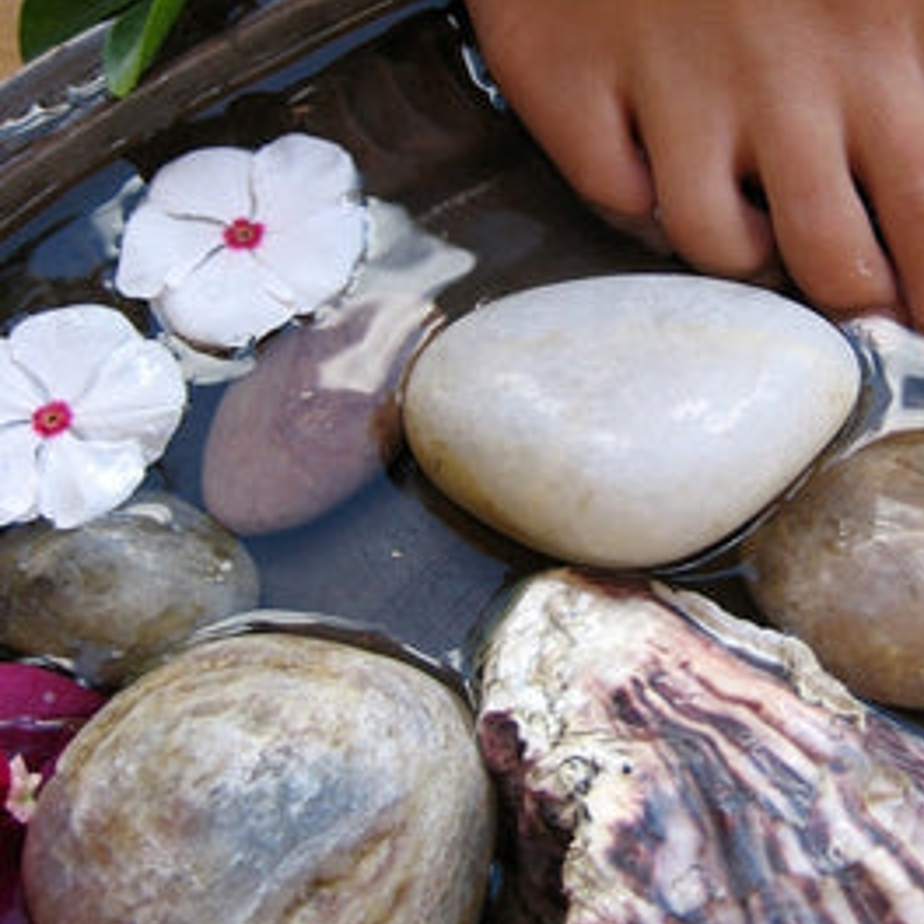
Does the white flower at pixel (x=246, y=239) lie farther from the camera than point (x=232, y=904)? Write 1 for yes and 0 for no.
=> 1
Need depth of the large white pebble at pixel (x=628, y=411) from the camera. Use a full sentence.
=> The large white pebble at pixel (x=628, y=411) has a depth from the camera of 364mm.
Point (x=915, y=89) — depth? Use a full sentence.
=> From where the picture was taken, point (x=915, y=89) is about 400mm away.
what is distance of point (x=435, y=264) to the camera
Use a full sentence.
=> Relative to the camera, point (x=435, y=264) sits at a depth of 404mm.
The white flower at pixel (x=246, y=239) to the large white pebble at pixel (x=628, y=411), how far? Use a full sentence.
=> Measured in 3D, the distance from the white flower at pixel (x=246, y=239) to the large white pebble at pixel (x=628, y=411) is 75mm.
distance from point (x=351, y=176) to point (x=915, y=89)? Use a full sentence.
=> A string stretched from point (x=351, y=176) to point (x=915, y=89) would measure 91mm.
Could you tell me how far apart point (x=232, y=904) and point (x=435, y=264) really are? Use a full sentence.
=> The actual distance between point (x=232, y=904) and point (x=435, y=264) is close to 120mm.
